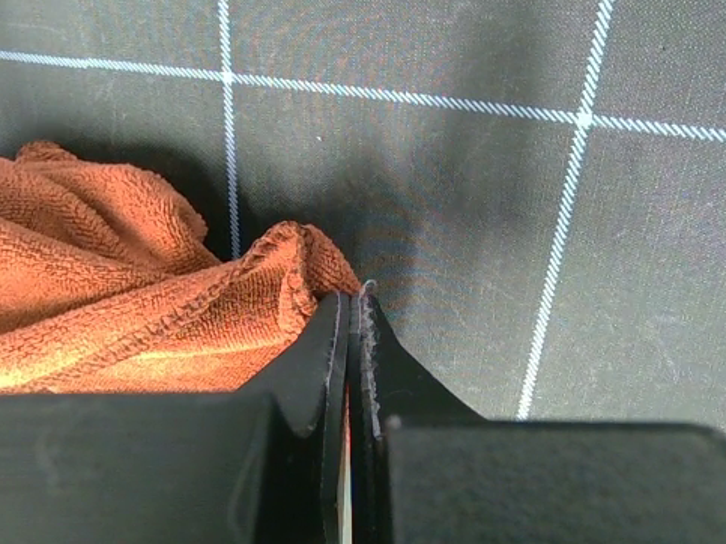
From where this photo was taken, how far away is point x=681, y=308? Use cm. Answer in JSON.
=> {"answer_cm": 16.0}
Point x=313, y=356 or point x=218, y=157: which one is nearer the camera? Answer in JSON.
=> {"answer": "point x=313, y=356"}
Estimate how far from the lens point x=436, y=287 is. Use cm. Answer in JSON.
=> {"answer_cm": 18.4}
Is it point x=265, y=125 or point x=708, y=137 that's closer to the camera? Answer in JSON.
=> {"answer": "point x=708, y=137"}
Give the depth of point x=597, y=122 relative to the camera. Use cm. Answer in JSON.
=> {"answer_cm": 14.7}
Could you work out the distance between point x=218, y=157 and point x=313, y=356? Use cm. Answer in JSON.
=> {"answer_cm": 11.1}
distance from point x=708, y=137 to point x=265, y=125? Use cm. Answer in JSON.
=> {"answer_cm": 12.1}
